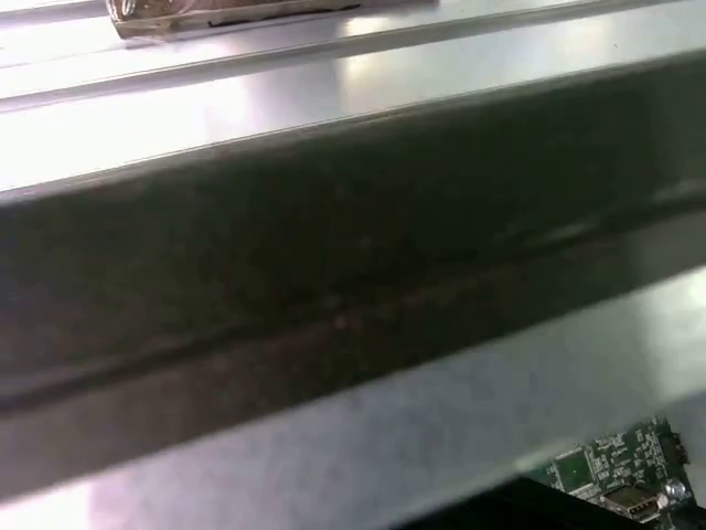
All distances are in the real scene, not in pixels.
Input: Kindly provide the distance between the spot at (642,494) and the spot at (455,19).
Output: about 234mm
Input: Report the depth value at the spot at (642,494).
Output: about 174mm
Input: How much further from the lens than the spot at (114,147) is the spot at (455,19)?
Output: about 36mm
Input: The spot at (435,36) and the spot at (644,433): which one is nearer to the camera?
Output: the spot at (644,433)
